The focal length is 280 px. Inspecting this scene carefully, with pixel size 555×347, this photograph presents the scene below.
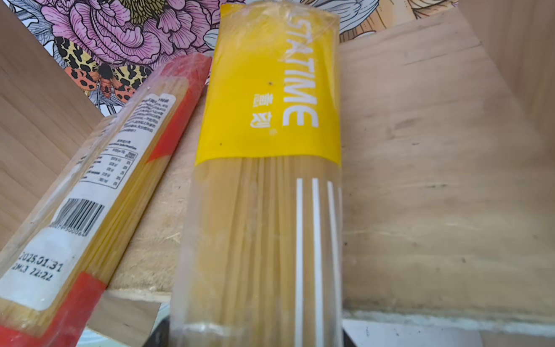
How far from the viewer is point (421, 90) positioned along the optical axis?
0.572 ft

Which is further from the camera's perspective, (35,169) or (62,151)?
(62,151)

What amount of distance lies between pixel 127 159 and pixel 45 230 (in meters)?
0.061

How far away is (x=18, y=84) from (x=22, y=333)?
240 mm

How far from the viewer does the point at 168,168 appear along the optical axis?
0.215m

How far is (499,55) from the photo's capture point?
16.0 cm

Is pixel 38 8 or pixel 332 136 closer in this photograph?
pixel 332 136

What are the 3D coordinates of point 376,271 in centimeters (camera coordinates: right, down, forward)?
(3.9, 3.7, 11.9)

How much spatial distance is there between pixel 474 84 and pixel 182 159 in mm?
192

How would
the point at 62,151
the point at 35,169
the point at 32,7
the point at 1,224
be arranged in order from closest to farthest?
the point at 1,224 < the point at 35,169 < the point at 62,151 < the point at 32,7

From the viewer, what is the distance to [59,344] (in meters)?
0.132

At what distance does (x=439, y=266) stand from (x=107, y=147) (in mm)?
205

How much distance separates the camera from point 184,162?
0.704 feet

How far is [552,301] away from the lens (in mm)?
97

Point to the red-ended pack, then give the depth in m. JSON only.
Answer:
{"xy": [61, 245], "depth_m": 0.145}

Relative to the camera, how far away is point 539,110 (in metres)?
0.131

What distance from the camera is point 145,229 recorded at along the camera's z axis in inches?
7.18

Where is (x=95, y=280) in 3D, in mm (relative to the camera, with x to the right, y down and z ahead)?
(-103, 57, 151)

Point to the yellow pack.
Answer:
[267, 210]
